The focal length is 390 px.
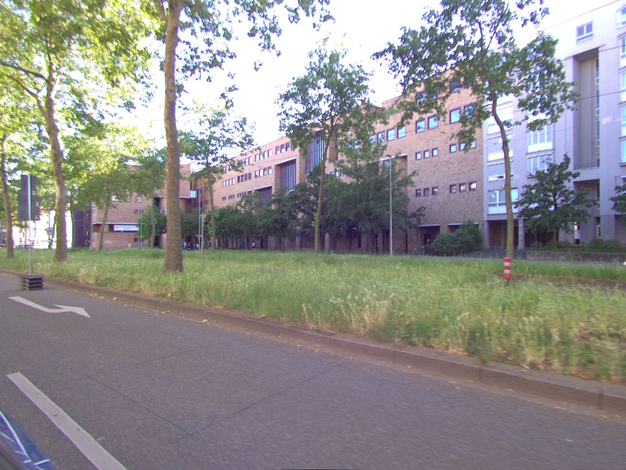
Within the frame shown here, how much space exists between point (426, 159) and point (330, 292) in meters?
43.5

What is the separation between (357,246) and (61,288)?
165ft

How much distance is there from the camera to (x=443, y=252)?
38005 millimetres

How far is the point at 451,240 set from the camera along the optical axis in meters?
38.7

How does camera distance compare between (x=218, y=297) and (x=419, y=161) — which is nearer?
(x=218, y=297)

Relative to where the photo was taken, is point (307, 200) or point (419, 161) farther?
point (419, 161)

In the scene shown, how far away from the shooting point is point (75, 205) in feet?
171

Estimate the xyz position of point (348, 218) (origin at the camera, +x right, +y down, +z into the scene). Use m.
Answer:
(3.36, -1.51, 36.84)

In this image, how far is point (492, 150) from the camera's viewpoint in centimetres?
3947

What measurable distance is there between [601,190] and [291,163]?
4834 cm

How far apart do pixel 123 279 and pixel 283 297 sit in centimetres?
790

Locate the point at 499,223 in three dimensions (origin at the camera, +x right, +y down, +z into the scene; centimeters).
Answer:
(1866, -111, 3883)

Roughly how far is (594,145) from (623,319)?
36.6 metres

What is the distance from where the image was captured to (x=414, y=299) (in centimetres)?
662

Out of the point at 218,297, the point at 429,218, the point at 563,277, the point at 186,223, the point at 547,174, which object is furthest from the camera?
the point at 186,223

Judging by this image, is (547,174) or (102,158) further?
(102,158)

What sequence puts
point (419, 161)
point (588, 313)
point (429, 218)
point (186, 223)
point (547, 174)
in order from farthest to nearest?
1. point (186, 223)
2. point (419, 161)
3. point (429, 218)
4. point (547, 174)
5. point (588, 313)

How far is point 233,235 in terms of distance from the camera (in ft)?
169

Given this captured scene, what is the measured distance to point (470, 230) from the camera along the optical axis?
129 feet

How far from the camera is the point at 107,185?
44539 mm

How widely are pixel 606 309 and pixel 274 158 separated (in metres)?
71.9

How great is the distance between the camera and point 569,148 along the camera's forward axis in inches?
1333

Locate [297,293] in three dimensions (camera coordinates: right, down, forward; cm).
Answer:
(-30, 115, 793)
